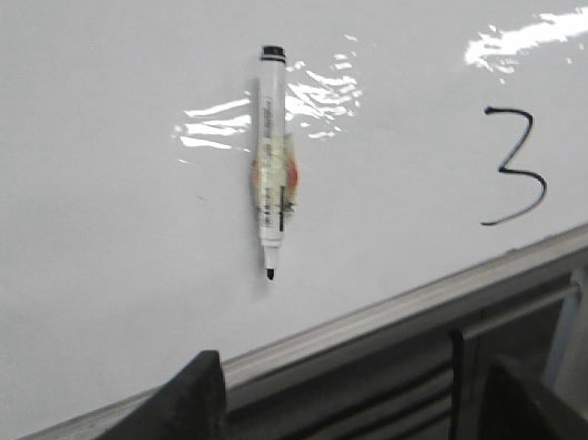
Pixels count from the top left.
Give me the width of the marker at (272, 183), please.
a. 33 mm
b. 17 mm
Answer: b.
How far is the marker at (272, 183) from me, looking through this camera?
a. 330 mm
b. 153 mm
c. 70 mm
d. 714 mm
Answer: a.
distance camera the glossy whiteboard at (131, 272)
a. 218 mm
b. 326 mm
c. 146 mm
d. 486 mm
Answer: b.
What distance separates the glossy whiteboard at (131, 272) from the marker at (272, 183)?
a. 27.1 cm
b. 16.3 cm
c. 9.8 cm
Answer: c.
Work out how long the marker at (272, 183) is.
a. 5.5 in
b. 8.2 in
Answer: a.
